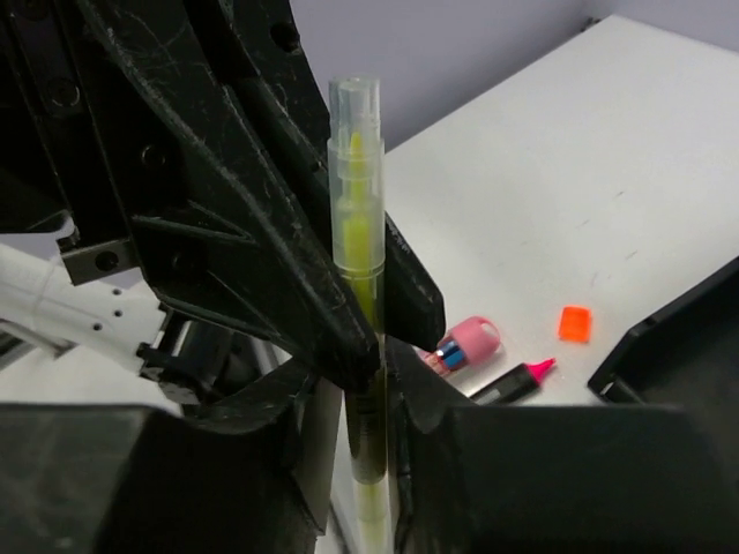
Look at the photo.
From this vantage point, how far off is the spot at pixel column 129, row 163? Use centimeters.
10.9 cm
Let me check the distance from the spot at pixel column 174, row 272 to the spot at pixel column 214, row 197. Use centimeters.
3.5 cm
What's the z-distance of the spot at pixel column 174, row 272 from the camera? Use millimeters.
124 mm
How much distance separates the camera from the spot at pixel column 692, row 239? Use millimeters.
453 mm
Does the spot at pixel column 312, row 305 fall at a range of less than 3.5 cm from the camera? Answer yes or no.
no
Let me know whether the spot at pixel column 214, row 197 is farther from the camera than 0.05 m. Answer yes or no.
yes
